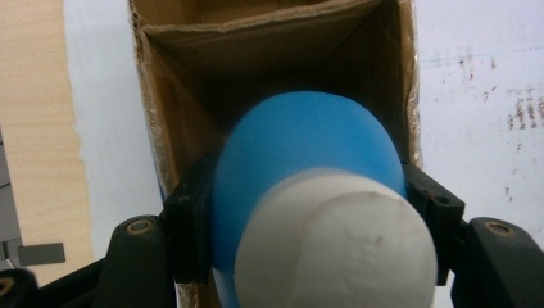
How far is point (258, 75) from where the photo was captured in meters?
0.213

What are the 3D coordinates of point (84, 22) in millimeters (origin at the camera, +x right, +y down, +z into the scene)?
(-178, -125, 261)

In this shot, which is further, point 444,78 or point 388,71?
point 444,78

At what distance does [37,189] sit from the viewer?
27.7 centimetres

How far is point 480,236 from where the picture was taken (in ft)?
0.204

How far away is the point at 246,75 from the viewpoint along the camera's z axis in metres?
0.204

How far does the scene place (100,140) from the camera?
10.67 inches

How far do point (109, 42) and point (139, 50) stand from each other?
0.211 m

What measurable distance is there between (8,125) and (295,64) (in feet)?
0.941

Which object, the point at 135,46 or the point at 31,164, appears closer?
the point at 135,46

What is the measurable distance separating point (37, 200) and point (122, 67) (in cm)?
16.1

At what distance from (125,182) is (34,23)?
173mm

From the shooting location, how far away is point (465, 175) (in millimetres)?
277

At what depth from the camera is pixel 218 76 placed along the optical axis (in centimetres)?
19.4

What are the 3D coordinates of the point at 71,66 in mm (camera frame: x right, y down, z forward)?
(-193, -85, 265)

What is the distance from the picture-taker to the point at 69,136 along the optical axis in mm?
272

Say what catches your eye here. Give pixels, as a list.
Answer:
- blue bottle (302, 159)
- white cap (336, 247)

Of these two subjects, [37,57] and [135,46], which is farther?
[37,57]
